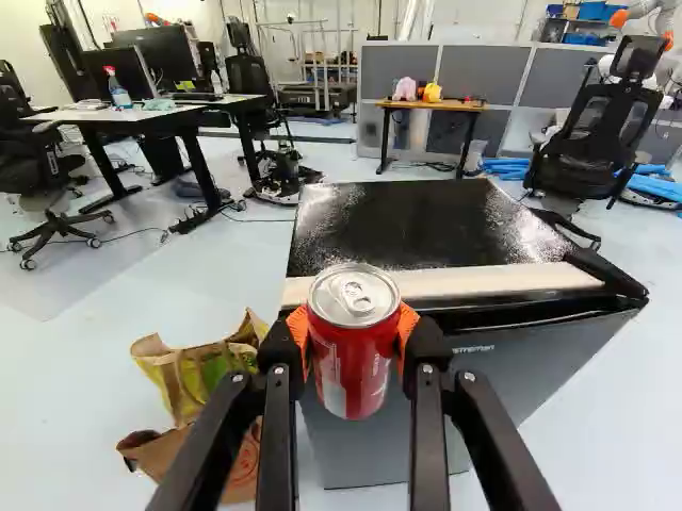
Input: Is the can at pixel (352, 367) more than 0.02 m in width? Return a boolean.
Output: True
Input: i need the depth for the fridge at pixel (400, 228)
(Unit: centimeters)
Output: The fridge at pixel (400, 228) sits about 44.7 cm away.
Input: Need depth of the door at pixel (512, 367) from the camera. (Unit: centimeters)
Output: 37.5 cm from the camera.
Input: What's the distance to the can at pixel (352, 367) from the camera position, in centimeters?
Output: Approximately 15.1 cm.
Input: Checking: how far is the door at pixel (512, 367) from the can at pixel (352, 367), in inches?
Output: Straight line: 13.3 in.
